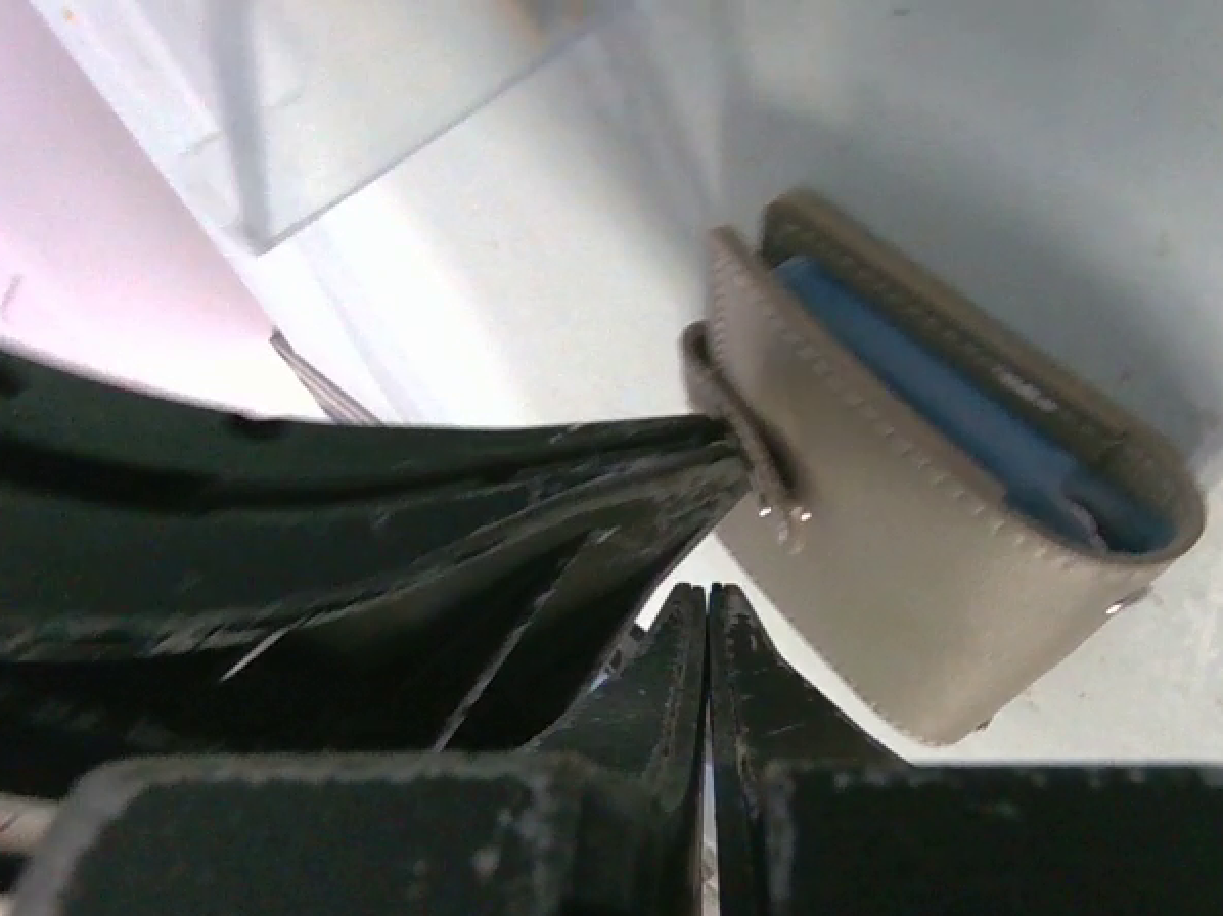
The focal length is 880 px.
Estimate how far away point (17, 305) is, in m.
0.557
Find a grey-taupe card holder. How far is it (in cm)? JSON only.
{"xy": [974, 506], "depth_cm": 10.6}
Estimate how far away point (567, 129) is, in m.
0.159
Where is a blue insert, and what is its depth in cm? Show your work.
Position in the image: (1058, 491)
Opposite edges: (795, 297), (1142, 551)
Size in the image = √((1142 - 795)² + (551 - 297)²) = 430 px
True size ≈ 5.6 cm
Distance from the camera = focal length × true size / size in the image = 880 × 5.6 / 430 = 11.5 cm
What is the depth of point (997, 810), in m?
0.033
